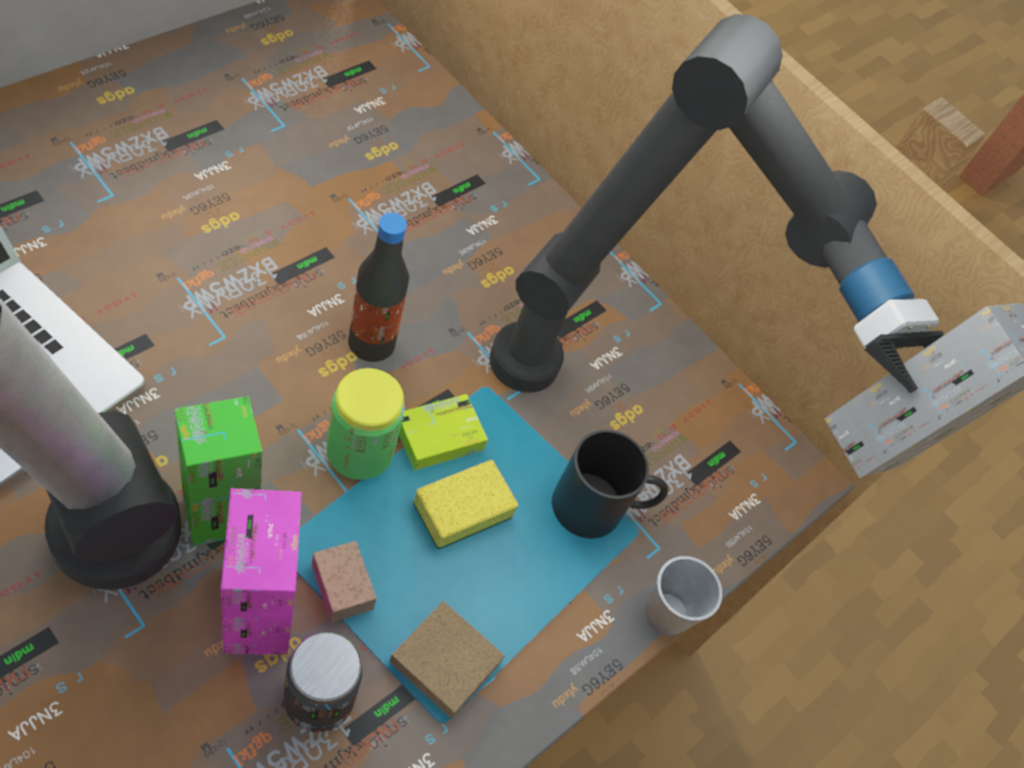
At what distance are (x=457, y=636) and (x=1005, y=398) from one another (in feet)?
1.971

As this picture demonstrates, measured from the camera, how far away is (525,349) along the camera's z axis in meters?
1.336

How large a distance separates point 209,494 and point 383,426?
0.194 meters

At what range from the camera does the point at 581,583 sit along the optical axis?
125.4cm

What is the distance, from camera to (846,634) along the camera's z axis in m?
2.135

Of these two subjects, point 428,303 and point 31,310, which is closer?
point 31,310

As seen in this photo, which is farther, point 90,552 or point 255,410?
point 255,410

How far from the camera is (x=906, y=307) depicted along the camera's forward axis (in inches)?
41.87

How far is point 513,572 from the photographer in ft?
4.080

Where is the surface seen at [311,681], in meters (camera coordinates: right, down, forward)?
(-0.189, 0.281, 1.028)

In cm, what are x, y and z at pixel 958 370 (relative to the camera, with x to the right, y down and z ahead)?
(41.2, -1.2, 100.5)

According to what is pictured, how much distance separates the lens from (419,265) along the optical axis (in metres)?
1.456

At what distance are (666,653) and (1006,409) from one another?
1.093 m

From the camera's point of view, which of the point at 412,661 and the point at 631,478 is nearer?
the point at 412,661

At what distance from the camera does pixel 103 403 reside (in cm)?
124.0

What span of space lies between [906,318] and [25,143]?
111.6 centimetres

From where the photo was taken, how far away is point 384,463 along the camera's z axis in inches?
49.22
